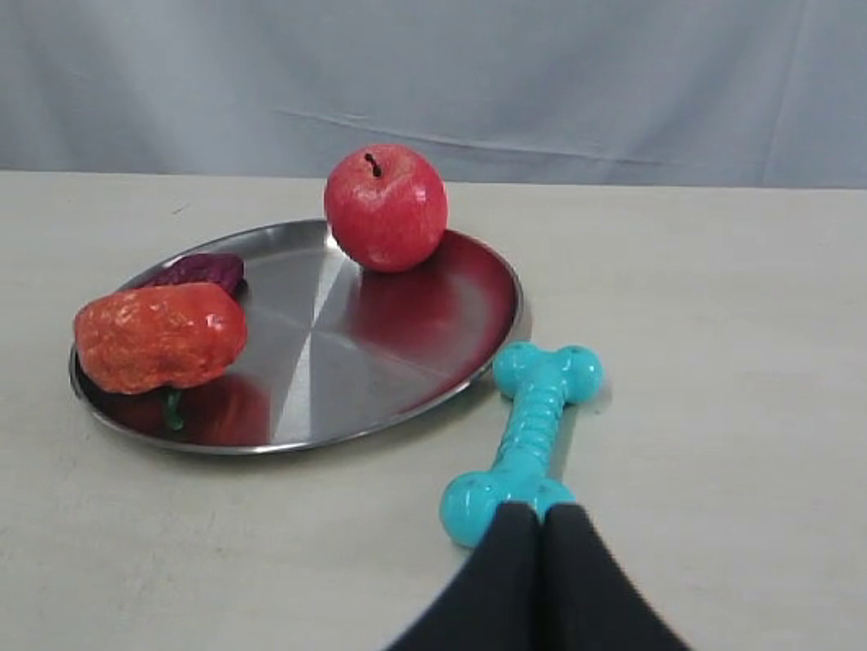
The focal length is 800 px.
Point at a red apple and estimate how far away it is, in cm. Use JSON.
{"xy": [383, 195], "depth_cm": 51.3}
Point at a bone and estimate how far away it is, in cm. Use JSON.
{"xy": [543, 383], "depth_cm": 41.3}
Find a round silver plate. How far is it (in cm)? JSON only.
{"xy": [354, 350], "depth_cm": 48.9}
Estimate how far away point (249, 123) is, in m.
1.10
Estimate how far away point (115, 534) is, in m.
0.38
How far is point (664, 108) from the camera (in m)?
1.03
